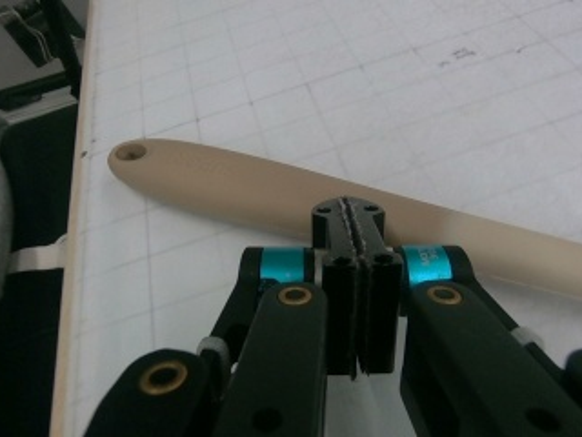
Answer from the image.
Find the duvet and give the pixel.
no duvet in view
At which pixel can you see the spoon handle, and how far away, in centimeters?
(x=219, y=177), 11.6 cm
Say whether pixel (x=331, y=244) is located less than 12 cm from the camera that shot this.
yes
